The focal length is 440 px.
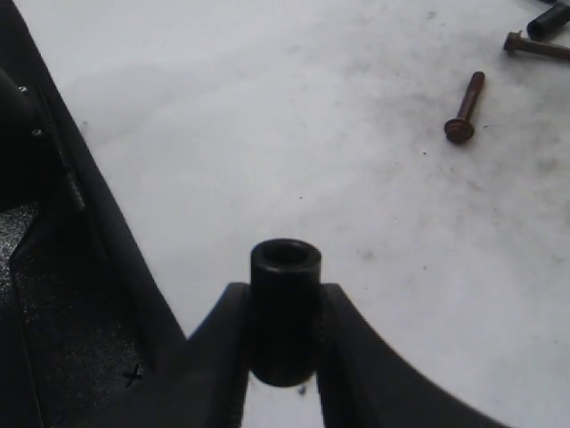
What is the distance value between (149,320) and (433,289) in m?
0.177

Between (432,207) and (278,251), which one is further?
(432,207)

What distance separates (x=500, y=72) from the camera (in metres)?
0.353

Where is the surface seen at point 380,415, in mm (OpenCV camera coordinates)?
(14, 31, 63)

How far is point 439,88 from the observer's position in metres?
0.354

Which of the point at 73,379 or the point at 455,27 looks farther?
the point at 455,27

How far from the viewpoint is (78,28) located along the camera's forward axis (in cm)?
48.8

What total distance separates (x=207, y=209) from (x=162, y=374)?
0.825 ft

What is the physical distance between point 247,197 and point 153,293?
0.303 feet

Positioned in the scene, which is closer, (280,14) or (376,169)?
(376,169)

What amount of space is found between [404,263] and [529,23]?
0.241m

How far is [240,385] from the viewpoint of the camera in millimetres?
97

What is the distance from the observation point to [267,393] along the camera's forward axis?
0.245 m

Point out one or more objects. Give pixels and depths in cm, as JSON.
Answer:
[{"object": "held sleeve", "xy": [285, 308], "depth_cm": 10.5}]

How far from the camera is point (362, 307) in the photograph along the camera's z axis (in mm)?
264

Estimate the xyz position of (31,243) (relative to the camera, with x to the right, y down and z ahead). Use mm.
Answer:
(-183, 36, 320)

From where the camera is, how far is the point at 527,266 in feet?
0.860

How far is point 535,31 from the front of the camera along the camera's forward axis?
1.190 feet
